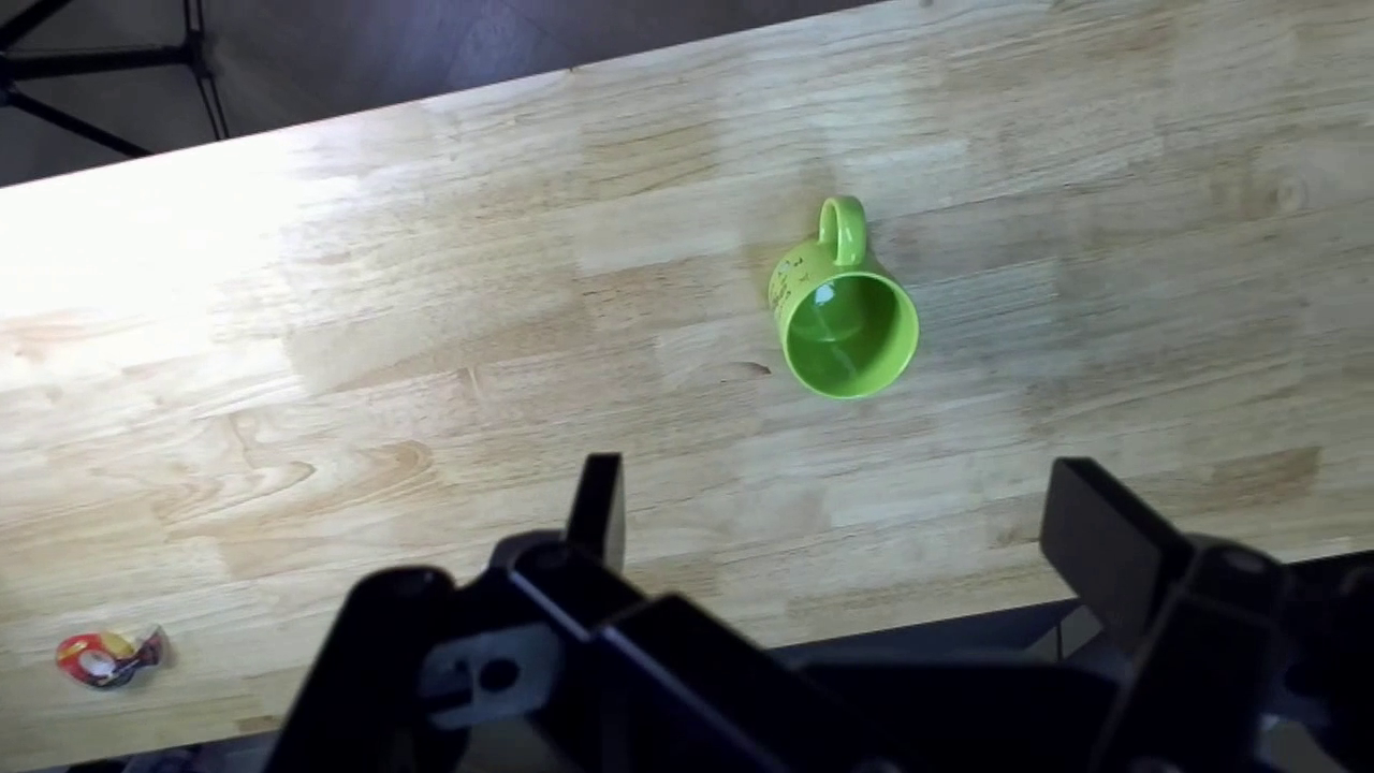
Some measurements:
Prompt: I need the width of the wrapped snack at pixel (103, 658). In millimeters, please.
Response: 49mm

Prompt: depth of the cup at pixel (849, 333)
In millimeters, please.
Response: 578mm

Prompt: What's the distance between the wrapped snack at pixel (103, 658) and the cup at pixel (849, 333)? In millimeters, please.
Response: 701mm

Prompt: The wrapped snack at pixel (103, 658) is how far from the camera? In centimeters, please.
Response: 69.3cm

